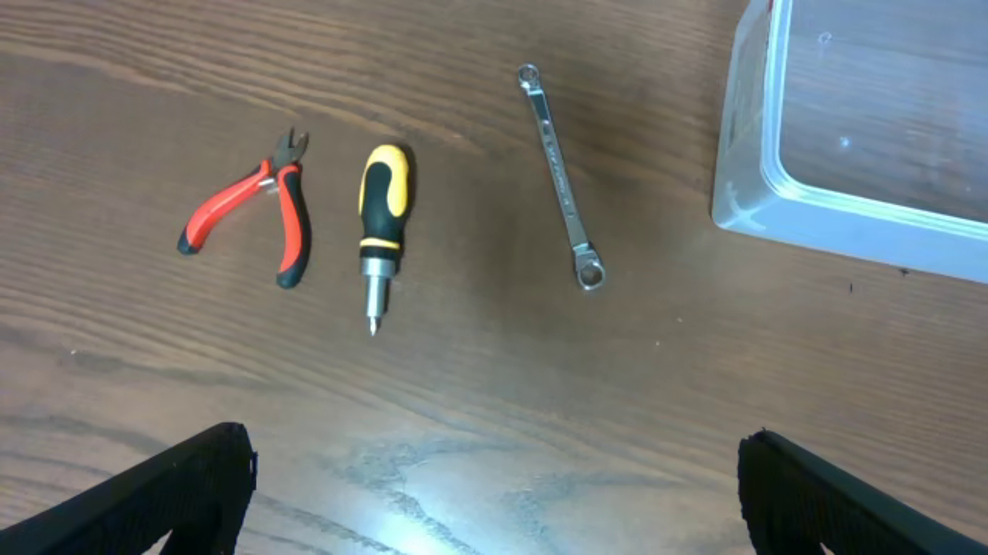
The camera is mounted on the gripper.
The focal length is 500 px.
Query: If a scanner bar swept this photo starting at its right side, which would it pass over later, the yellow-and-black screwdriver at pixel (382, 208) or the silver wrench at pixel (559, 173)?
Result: the yellow-and-black screwdriver
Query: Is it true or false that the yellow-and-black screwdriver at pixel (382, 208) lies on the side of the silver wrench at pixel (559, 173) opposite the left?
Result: false
